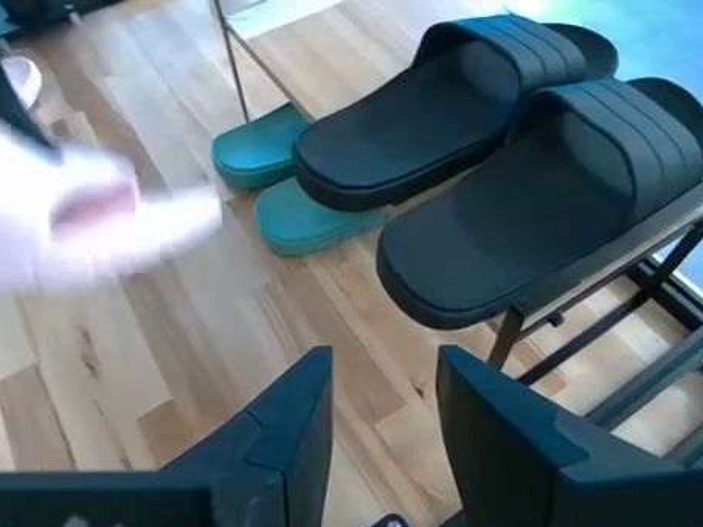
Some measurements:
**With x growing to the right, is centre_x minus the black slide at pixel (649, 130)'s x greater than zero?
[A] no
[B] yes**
A

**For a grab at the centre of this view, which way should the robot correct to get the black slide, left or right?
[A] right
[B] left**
A

